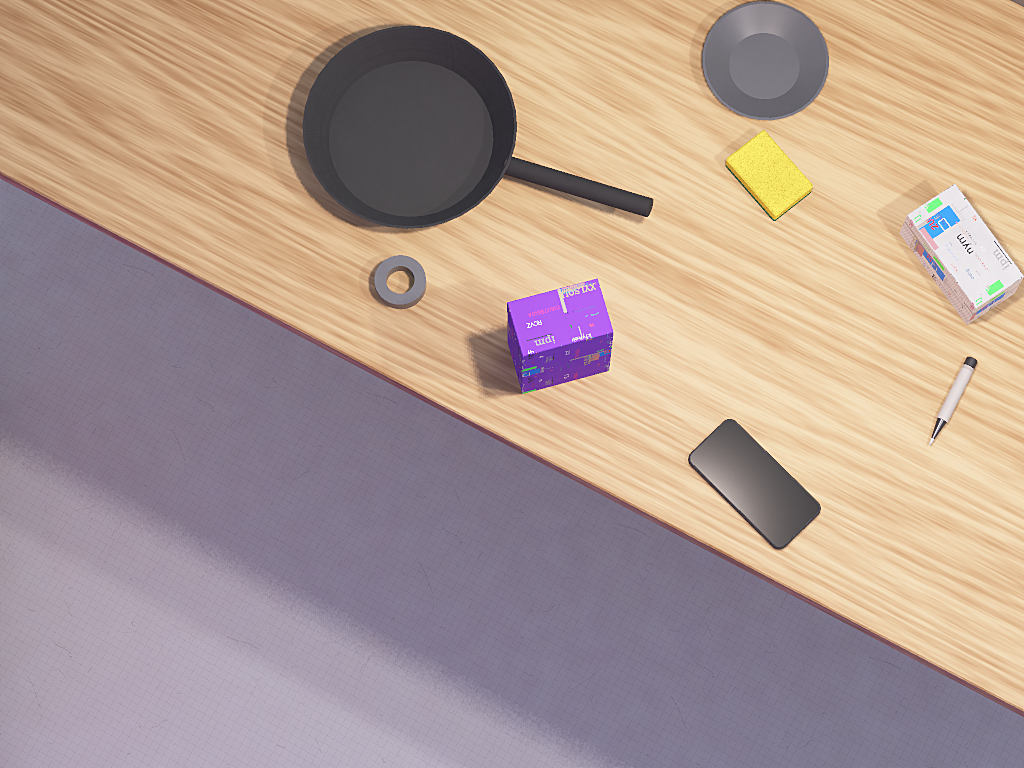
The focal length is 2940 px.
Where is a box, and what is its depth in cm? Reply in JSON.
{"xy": [961, 254], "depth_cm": 322.6}
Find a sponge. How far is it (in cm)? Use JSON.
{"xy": [768, 175], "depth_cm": 329.7}
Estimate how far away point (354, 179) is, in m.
3.318
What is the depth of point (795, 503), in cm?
322.0
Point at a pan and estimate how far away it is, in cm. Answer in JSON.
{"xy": [423, 131], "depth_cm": 333.2}
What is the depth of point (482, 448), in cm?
414.7
